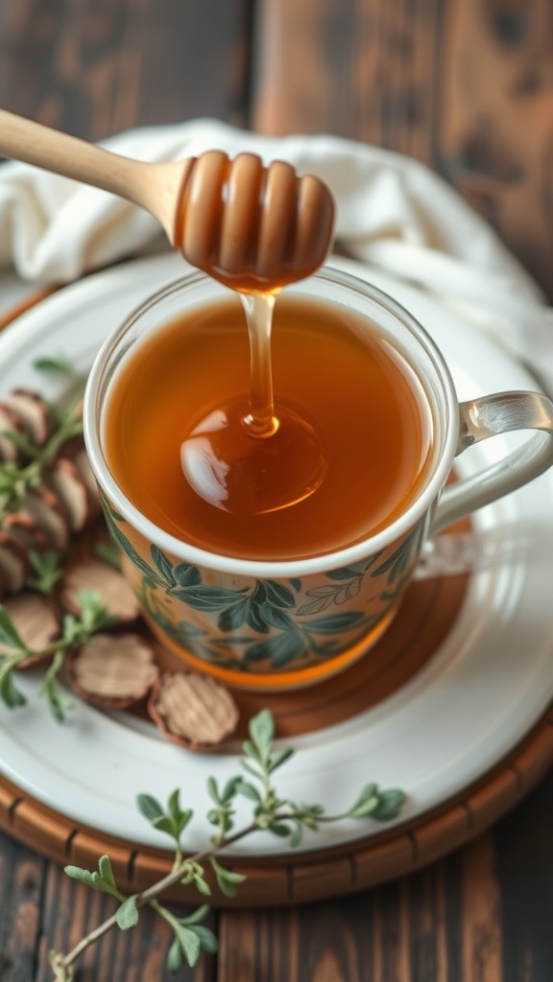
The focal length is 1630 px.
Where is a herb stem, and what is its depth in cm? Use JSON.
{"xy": [145, 900], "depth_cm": 40.7}
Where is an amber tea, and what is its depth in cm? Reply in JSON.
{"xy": [308, 391], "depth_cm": 44.3}
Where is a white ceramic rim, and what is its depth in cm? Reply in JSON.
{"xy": [276, 566], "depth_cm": 38.1}
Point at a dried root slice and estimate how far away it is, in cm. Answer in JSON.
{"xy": [193, 710], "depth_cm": 43.2}
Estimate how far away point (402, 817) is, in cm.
41.9
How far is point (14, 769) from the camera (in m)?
0.419
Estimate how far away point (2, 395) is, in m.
0.475
